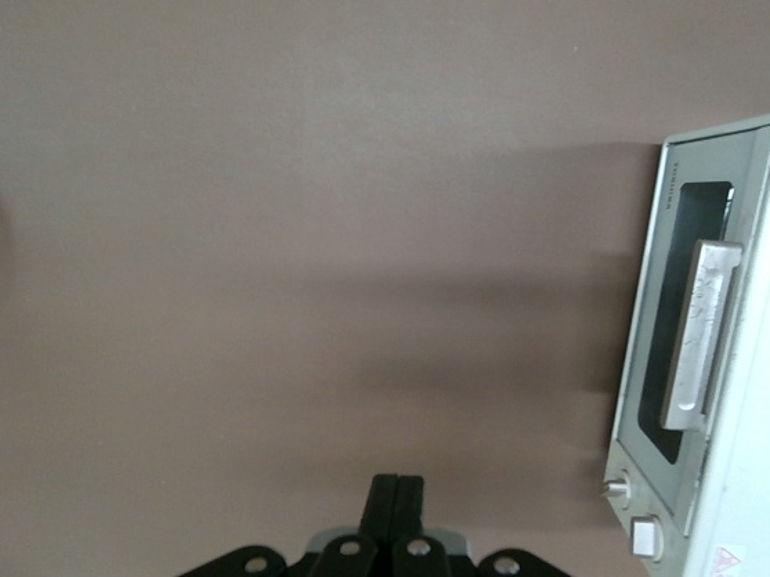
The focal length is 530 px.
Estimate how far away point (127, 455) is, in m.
0.582
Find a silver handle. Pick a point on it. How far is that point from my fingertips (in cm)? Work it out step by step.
Where the fingertips would meet: pixel (405, 496), depth ≈ 15.5 cm
Silver handle: pixel (716, 258), depth ≈ 34.8 cm
Ahead = object depth − fingertip depth = 34.8 − 15.5 = 19.3 cm
Right of the fingertips ≈ 19.2 cm
Down from the fingertips ≈ -9.0 cm
Distance = √(ahead² + right² + down²) = √(19.3² + 19.2² + (-9.0)²) = 28.7 cm
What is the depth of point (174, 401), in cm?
56.9
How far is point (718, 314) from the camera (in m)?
0.355
